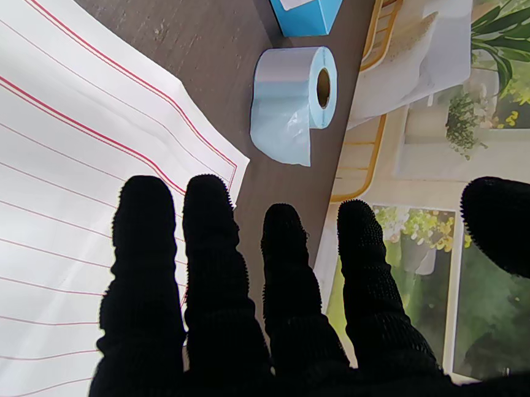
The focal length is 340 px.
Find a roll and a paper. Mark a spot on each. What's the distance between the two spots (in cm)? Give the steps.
Roll: at (294, 98), depth ≈ 33.6 cm
Paper: at (38, 113), depth ≈ 17.1 cm
Difference in the image plane ≈ 14.1 cm
Depth difference = 33.6 - 17.1 = 16.5 cm
Distance = sqrt(difference in the image plane^2 + depth difference^2) = sqrt(14.1^2 + 16.5^2) = 21.7 cm
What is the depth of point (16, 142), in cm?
16.3
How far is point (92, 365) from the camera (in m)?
0.209
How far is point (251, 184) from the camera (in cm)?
37.0
